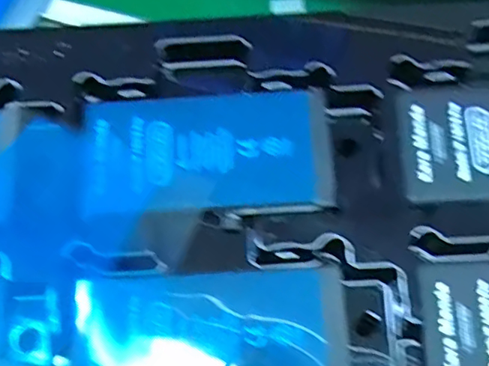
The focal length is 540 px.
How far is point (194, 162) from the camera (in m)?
0.181
